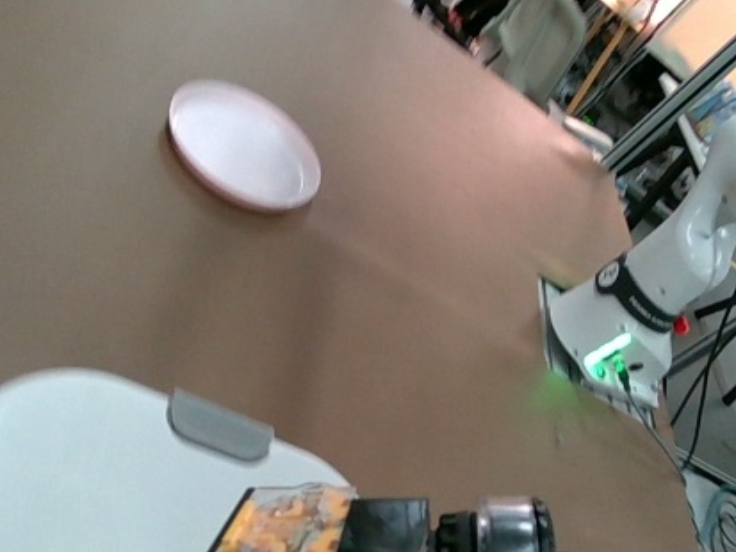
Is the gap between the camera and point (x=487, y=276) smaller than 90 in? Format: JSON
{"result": true}
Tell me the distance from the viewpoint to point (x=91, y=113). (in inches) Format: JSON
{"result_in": 29.6}
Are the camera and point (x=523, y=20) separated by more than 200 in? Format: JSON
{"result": false}
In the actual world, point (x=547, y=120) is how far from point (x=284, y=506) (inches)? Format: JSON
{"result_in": 60.3}
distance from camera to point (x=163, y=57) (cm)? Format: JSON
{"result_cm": 88.1}
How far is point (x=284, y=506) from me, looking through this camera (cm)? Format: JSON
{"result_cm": 15.3}
